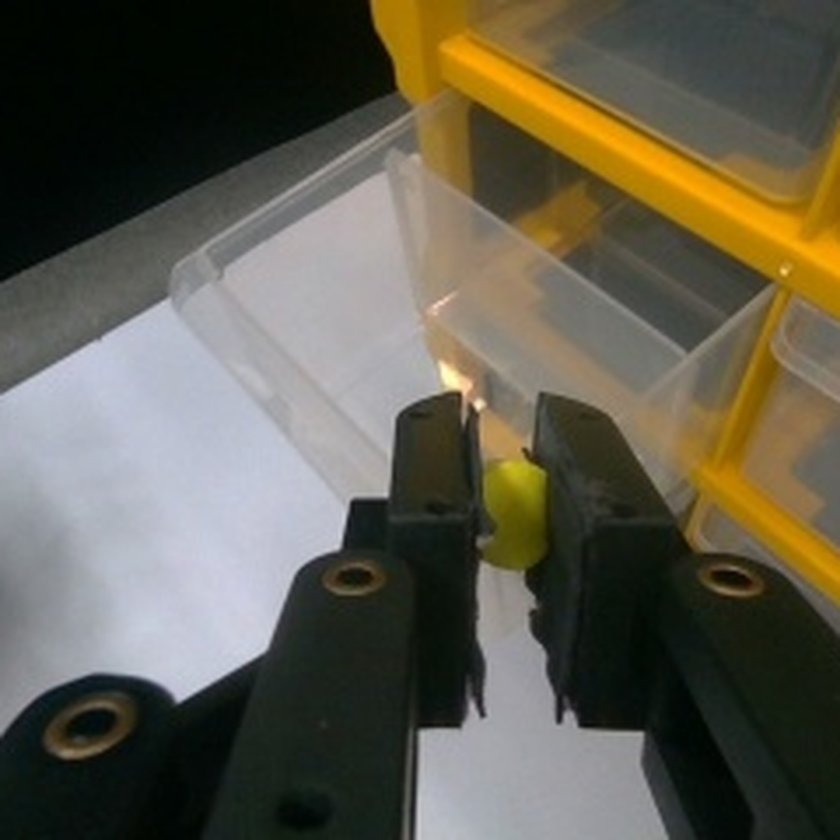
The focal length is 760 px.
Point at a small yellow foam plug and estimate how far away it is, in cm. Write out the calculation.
Location: (512, 477)
Edge pixels: (514, 460), (514, 568)
Span in pixels = 568 - 460 = 108 px
Actual span: about 1.4 cm
Distance from the camera = focal length * actual span / span in pixels = 760 * 1.4 / 108 = 9.9 cm
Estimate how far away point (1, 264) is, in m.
1.28
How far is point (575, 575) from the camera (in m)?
0.08
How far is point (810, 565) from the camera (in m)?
0.22
